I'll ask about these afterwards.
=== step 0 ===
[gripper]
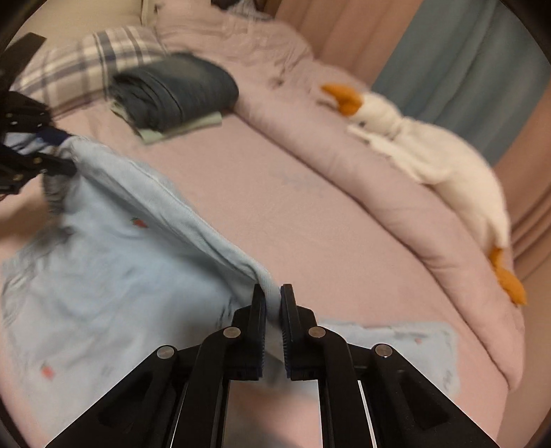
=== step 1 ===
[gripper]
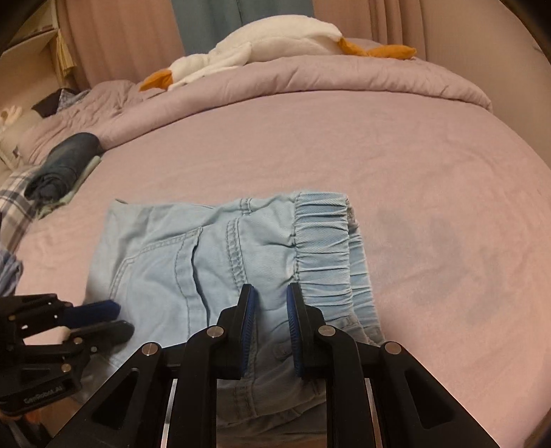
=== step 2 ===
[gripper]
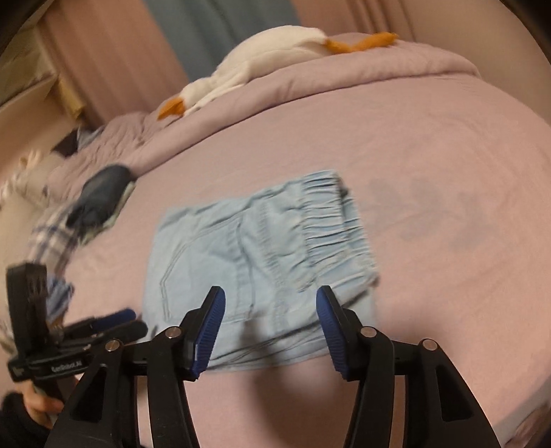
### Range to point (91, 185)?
17.8 inches

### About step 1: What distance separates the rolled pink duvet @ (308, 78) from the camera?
15.5 inches

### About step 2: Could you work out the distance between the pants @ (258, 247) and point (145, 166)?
21.5 inches

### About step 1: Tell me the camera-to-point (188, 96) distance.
17.4 inches

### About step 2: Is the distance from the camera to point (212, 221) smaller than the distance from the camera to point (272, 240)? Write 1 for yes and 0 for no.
0

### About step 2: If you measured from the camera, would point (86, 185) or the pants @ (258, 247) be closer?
the pants @ (258, 247)

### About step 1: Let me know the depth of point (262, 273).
4.7 inches

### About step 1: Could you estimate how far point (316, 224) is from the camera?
5.0 inches

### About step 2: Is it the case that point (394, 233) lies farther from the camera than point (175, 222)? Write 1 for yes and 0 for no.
0

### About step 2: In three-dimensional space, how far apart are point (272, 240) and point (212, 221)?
3.2 inches

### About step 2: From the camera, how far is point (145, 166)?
21.2 inches

